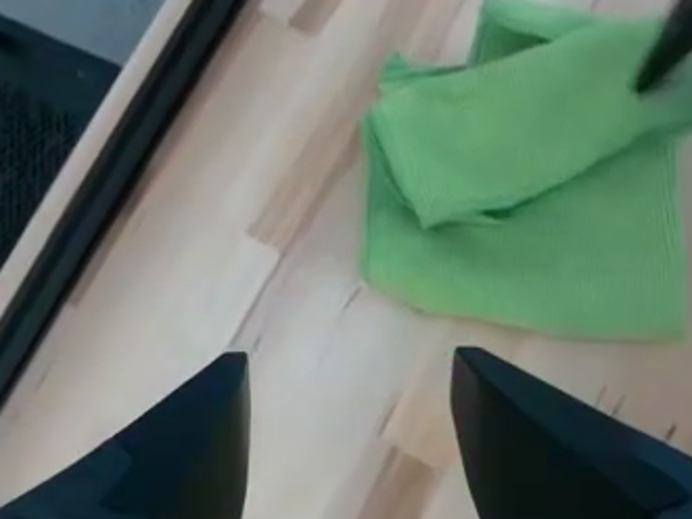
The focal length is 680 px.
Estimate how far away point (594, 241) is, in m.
0.34
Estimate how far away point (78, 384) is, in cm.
37.9
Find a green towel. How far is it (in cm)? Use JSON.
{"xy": [521, 151], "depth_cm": 33.4}
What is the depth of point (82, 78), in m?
0.71
